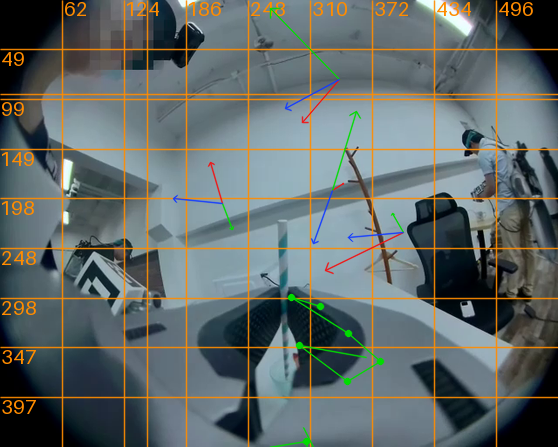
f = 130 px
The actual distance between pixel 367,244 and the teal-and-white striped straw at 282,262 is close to 1.208 m.
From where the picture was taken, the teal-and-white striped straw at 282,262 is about 0.100 m away.
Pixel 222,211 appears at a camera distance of 1.175 m.
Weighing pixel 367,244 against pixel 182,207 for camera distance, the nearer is pixel 367,244.
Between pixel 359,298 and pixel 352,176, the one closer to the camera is pixel 359,298.
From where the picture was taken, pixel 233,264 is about 1.225 m away.
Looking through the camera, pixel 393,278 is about 0.893 m away.
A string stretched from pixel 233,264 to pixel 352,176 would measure 1.373 m.
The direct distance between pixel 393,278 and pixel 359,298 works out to 0.689 m.
